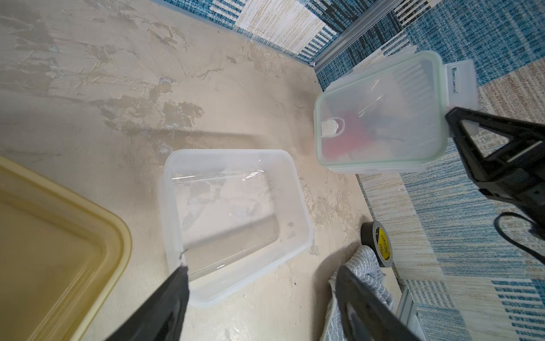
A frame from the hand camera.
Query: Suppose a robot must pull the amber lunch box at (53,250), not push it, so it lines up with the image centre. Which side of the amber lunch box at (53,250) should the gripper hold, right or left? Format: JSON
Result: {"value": "right"}
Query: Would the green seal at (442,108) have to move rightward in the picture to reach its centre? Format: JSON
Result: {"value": "no"}
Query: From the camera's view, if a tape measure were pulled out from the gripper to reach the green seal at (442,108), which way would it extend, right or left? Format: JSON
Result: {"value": "right"}
